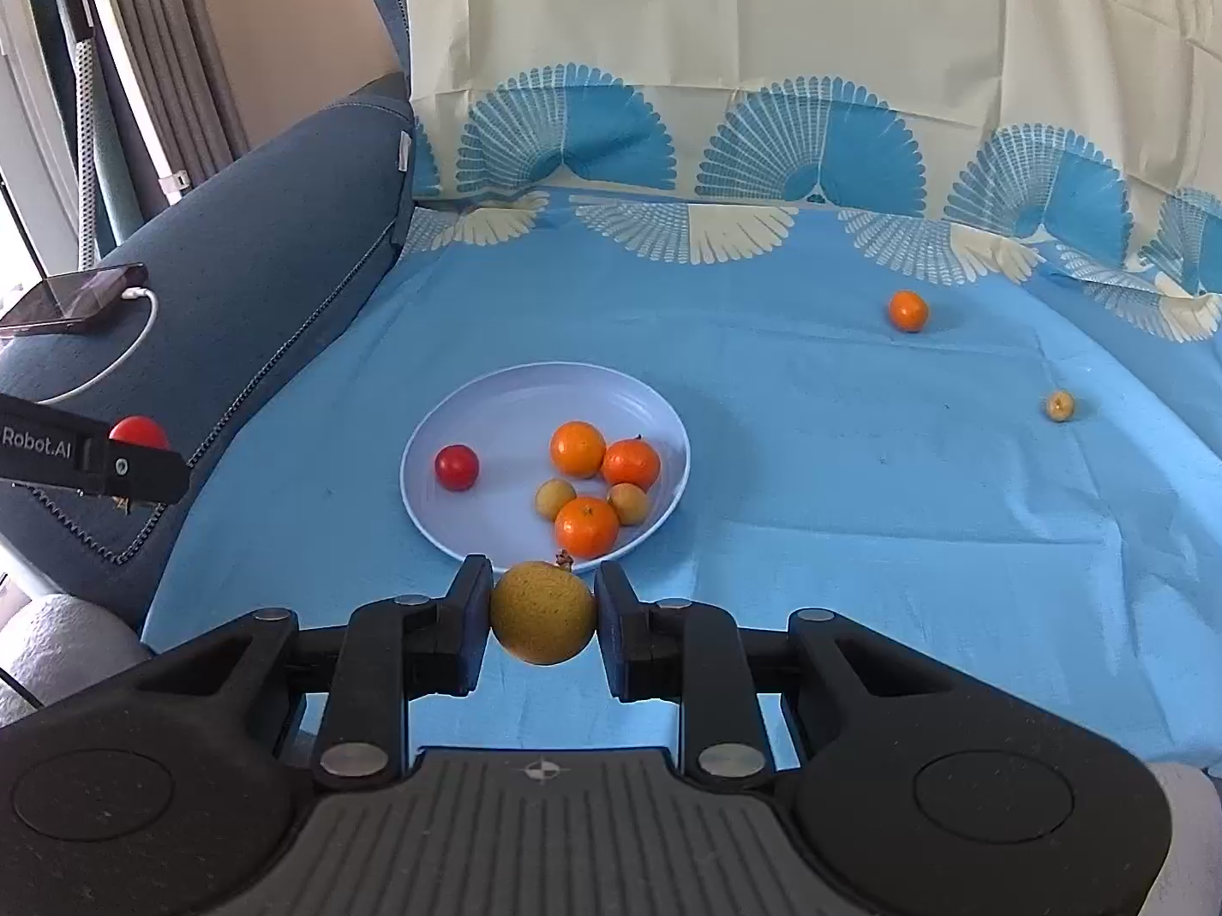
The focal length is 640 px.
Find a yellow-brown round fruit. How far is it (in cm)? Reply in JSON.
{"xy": [540, 605], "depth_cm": 12.4}
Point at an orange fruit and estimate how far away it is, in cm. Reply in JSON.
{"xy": [587, 523], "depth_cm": 37.6}
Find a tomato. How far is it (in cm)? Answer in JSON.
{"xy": [454, 465], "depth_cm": 43.1}
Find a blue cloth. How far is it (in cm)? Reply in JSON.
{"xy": [896, 481], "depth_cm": 39.7}
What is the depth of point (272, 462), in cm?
46.9
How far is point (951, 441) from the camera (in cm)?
41.4
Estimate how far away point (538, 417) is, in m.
0.48
